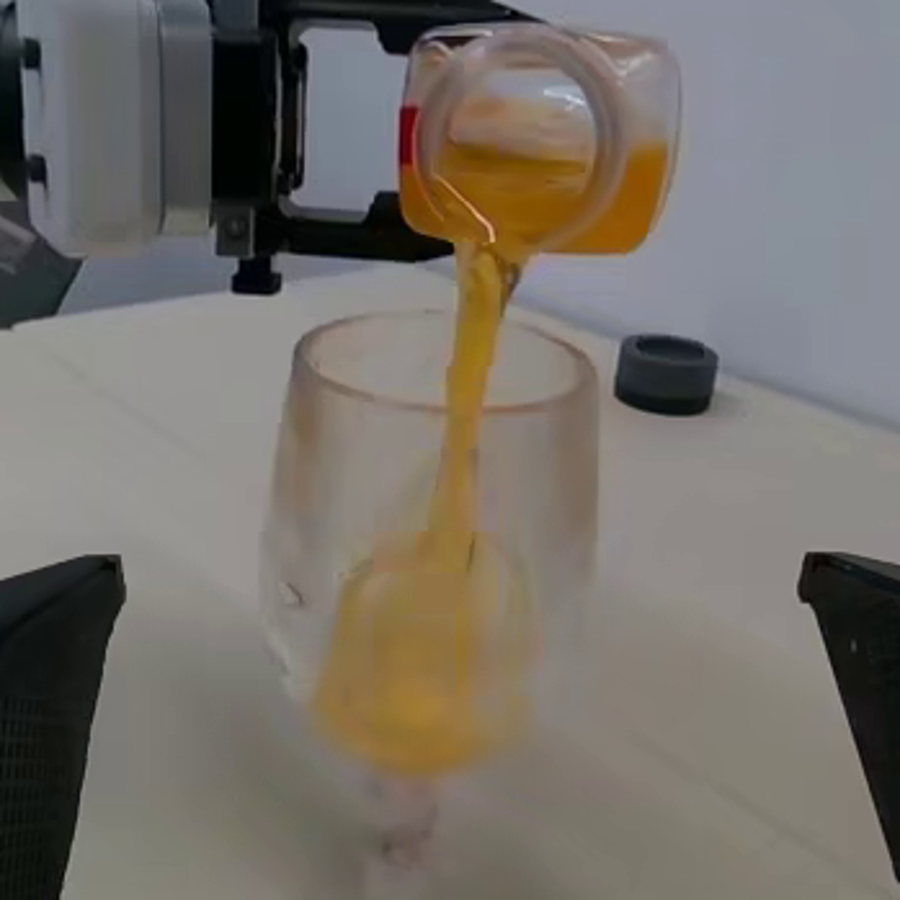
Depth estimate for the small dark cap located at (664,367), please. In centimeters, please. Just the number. 65.4
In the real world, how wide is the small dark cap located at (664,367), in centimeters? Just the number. 6.2
